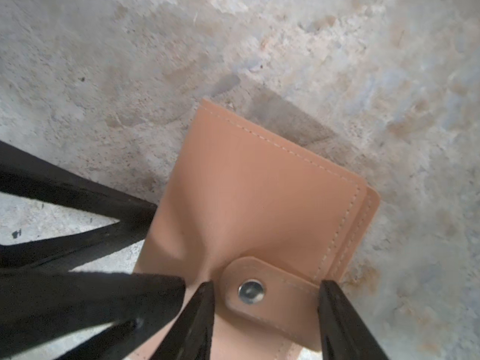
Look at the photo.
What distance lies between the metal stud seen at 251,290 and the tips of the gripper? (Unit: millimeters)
11 millimeters
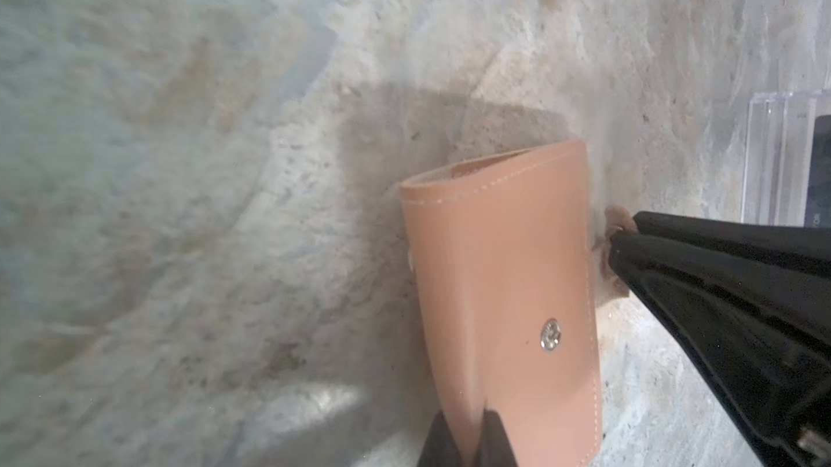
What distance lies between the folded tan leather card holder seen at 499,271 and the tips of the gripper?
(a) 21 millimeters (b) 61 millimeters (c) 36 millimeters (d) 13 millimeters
c
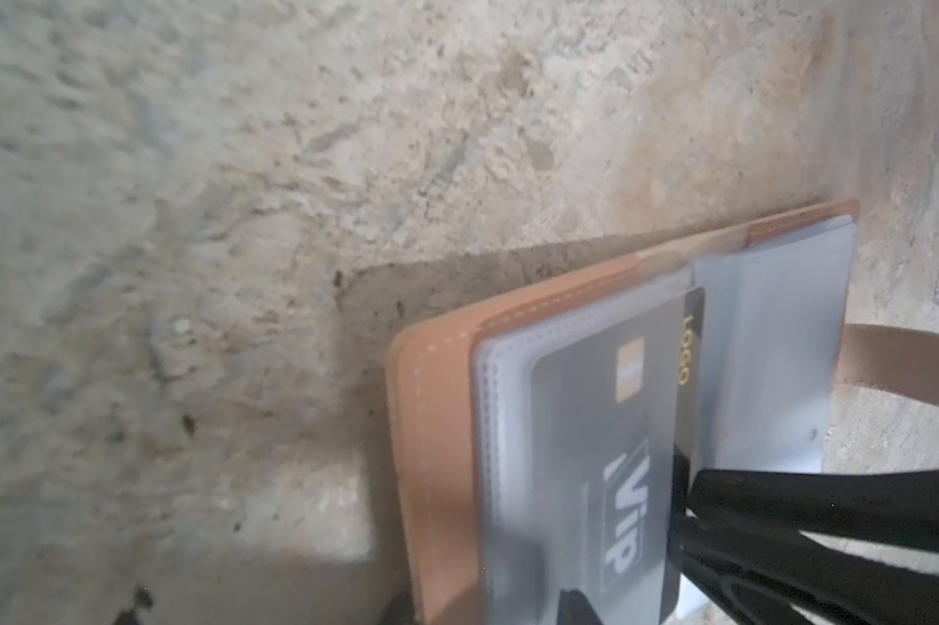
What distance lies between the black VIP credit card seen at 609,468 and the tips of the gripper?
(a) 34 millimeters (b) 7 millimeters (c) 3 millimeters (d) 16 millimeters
a
